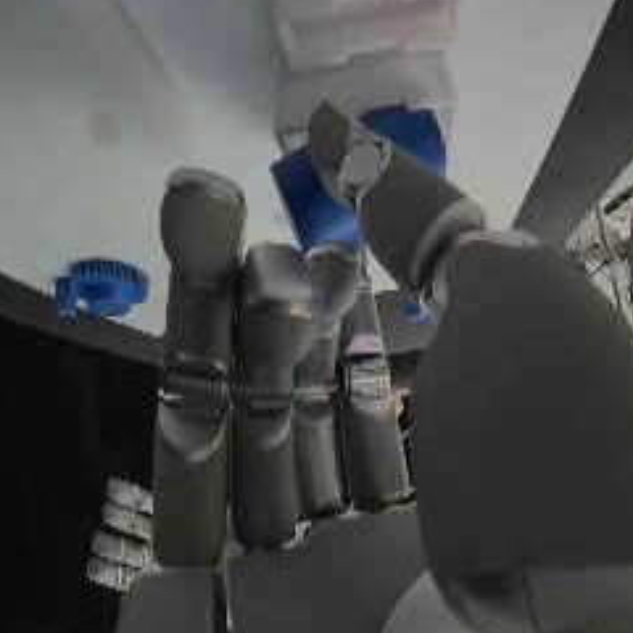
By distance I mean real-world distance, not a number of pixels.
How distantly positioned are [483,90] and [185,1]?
0.118 metres

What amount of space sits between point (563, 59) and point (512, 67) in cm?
2.4

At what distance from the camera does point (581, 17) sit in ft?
0.294

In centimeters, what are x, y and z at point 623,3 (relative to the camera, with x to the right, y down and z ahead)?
(11.1, -9.9, 8.0)

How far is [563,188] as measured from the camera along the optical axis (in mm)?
197

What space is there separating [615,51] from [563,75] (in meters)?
0.028

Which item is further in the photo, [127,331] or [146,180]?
[127,331]

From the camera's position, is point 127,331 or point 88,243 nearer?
point 88,243

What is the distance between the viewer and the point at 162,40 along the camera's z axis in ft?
0.319

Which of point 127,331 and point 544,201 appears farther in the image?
point 127,331

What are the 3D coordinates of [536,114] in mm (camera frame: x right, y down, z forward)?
(102, -80, 137)

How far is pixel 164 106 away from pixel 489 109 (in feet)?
0.448

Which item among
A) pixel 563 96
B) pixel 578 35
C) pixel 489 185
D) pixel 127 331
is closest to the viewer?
pixel 578 35

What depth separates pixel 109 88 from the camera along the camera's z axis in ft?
0.357

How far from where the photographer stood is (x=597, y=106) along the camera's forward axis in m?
0.129

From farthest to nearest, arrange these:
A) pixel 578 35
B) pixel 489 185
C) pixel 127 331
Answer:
1. pixel 127 331
2. pixel 489 185
3. pixel 578 35

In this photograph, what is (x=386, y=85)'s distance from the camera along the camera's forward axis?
12.2cm

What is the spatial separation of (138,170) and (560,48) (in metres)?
0.188

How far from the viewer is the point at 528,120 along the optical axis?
14.0 cm

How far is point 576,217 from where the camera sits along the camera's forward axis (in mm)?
231

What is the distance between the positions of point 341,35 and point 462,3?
0.043m

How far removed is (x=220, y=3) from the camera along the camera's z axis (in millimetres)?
90

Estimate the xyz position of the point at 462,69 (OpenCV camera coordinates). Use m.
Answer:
(0.054, -0.079, 0.119)
